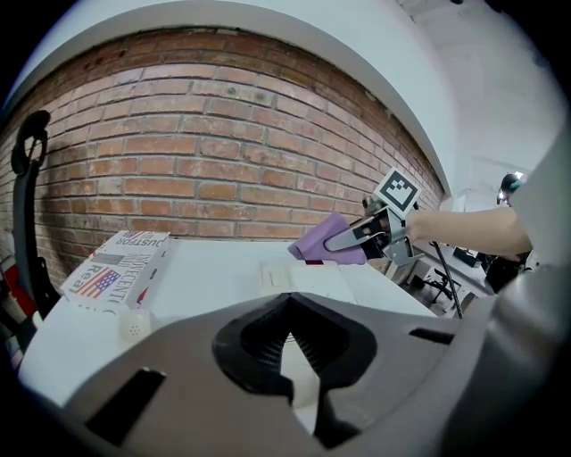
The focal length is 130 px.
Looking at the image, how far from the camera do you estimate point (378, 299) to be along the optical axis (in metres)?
0.263

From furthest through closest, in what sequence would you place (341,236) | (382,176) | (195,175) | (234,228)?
(382,176) > (234,228) > (195,175) > (341,236)

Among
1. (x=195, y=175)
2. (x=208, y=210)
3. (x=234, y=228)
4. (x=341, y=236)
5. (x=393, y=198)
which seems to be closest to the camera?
(x=393, y=198)

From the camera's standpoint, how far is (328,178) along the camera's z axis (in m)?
0.479

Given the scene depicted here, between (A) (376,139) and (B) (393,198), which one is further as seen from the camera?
(A) (376,139)

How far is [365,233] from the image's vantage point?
21.2cm

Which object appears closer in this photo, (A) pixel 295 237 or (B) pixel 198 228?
(B) pixel 198 228

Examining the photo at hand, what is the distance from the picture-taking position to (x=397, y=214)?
174mm

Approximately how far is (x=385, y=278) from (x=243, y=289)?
415mm

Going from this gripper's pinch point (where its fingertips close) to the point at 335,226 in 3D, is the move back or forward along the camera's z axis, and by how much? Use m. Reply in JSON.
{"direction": "forward", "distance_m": 0.137}

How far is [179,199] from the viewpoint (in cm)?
32.2

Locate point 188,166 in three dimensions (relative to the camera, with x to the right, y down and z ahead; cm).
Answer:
(-26.9, -16.8, 30.3)

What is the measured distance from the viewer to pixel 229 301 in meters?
0.209

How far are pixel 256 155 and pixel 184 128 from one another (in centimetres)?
22.1

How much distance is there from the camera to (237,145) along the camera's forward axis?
13.15 inches

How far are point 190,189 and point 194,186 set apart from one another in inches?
0.61

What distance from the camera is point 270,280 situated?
200mm

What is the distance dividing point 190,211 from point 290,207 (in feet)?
1.044

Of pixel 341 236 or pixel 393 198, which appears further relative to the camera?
pixel 341 236

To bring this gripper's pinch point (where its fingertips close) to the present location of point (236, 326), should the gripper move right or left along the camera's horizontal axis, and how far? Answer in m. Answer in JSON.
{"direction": "left", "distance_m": 0.033}

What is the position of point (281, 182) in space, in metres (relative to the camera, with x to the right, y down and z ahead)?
(-0.017, -0.145, 0.419)

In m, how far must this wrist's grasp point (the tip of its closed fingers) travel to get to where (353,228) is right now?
0.158

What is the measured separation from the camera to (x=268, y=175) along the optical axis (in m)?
0.396

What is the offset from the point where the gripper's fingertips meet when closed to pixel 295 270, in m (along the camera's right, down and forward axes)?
(0.007, 0.020, 0.117)

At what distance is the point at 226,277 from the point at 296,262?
155mm

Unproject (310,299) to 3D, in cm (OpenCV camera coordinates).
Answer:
(1.8, 5.5, 9.5)

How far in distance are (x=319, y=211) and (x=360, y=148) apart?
334 millimetres
